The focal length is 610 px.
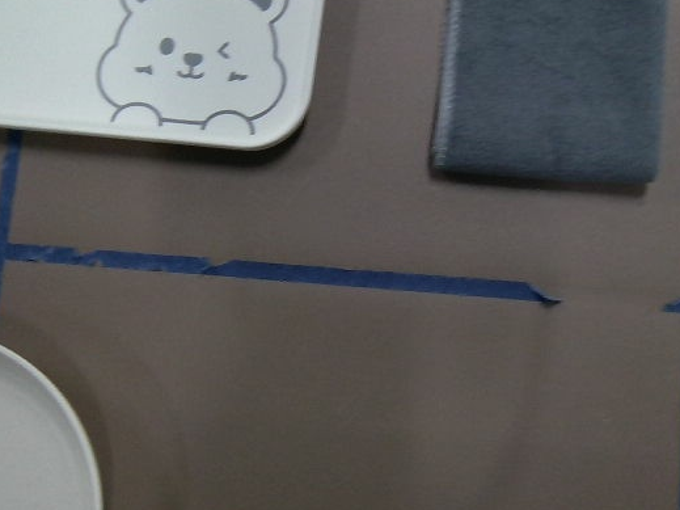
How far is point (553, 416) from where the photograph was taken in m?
0.31

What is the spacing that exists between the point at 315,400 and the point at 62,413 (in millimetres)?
136

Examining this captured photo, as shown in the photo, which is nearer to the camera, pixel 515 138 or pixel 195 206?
pixel 515 138

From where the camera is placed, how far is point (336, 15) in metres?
0.36

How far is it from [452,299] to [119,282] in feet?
0.62

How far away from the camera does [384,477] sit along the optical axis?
1.051 ft

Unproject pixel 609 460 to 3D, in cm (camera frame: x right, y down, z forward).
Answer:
(14.1, 10.8, 30.6)

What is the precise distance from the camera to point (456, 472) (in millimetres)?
316

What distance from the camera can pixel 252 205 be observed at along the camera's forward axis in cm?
34.9

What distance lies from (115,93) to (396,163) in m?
0.17

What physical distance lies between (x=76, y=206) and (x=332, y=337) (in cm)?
16.8

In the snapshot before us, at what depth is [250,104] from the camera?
35.4cm

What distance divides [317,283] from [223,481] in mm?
120

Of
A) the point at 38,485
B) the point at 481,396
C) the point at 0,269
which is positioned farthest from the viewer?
the point at 0,269

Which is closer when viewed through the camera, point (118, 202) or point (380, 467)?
point (380, 467)

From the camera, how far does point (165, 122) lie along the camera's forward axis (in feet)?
1.18

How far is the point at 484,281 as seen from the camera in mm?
327

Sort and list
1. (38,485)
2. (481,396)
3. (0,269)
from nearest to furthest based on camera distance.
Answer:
(481,396) → (38,485) → (0,269)

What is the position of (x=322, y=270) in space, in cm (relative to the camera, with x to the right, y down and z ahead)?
(-0.9, 0.9, 33.9)

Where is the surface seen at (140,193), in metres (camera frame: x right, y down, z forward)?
(-0.115, -0.035, 0.359)

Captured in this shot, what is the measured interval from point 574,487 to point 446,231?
5.94 inches

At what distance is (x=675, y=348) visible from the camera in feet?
1.01

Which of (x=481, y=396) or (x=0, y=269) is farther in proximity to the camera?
(x=0, y=269)
